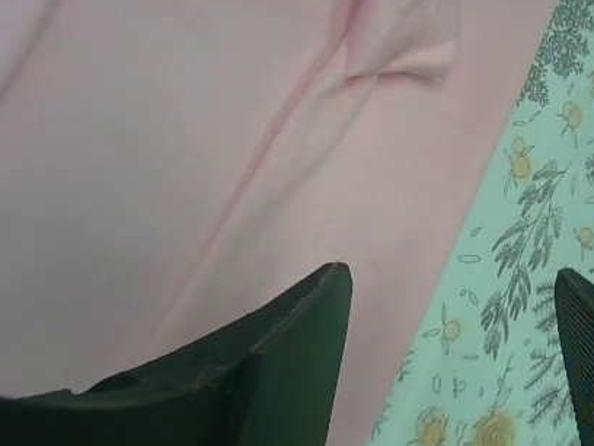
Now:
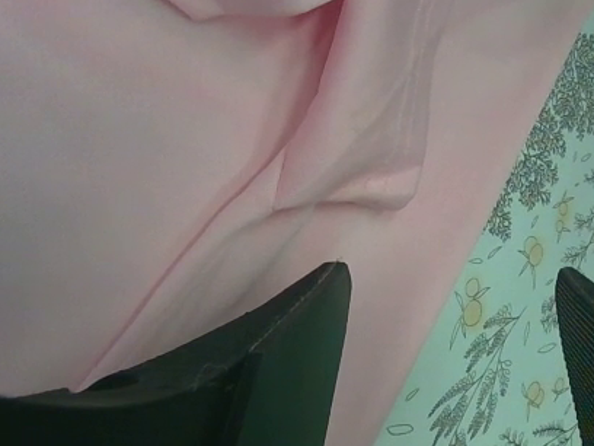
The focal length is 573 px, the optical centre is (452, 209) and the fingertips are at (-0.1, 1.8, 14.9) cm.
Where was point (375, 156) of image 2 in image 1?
[417, 32]
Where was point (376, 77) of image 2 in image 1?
out of view
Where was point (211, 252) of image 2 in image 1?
[304, 116]
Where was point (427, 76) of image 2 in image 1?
out of view
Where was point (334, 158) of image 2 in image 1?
[383, 34]
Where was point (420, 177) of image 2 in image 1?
[457, 48]
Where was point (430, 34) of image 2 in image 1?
out of view
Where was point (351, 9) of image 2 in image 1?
out of view
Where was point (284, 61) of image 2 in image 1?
out of view
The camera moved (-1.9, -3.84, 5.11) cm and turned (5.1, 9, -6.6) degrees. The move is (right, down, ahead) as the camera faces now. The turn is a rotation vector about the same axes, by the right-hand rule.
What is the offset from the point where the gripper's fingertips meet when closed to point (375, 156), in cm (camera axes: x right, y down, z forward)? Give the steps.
Match in image 1: (417, 32)
Lens distortion: small
Without the rotation = (417, 32) rotated by (-5.1, -9, 6.6) degrees = (345, 76)
Disparity in y = 76 - 156 = -80 px
Pixels from centre = 76 - 209 = -133 px
Depth = (focal length * move down - pixels from centre * move ahead) / disparity = (573 * (-3.84) - (-133) * 5.11) / (-80) = (-2200.32 - (-679.63)) / (-80) = -1520.69 / (-80) = 19.0 cm
Right of the camera = (x - centre x) * depth / focal length = (375 - 452) * 19.0 / 573 = -2.6 cm
Down from the camera = (y - centre y) * depth / focal length = (156 - 209) * 19.0 / 573 = -1.8 cm
From the fingertips = (right, down, depth) - fingertips = (-2.6, -1.8, 19.0) - (-0.1, 1.8, 14.9) = (-2.5, -3.6, 4.1) cm
Between the fingers? no
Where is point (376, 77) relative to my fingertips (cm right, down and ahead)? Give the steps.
Match in image 1: out of view, so can't triangulate
Estimated depth: about 17.8 cm
Right of the camera = (x - centre x) * depth / focal length = (376 - 452) * 17.8 / 573 = -2.4 cm
Down from the camera = (y - centre y) * depth / focal length = (77 - 209) * 17.8 / 573 = -4.1 cm
From the fingertips = (right, down, depth) - fingertips = (-2.4, -4.1, 17.8) - (-0.1, 1.8, 14.9) = (-2.3, -5.9, 2.9) cm
Between the fingers? no
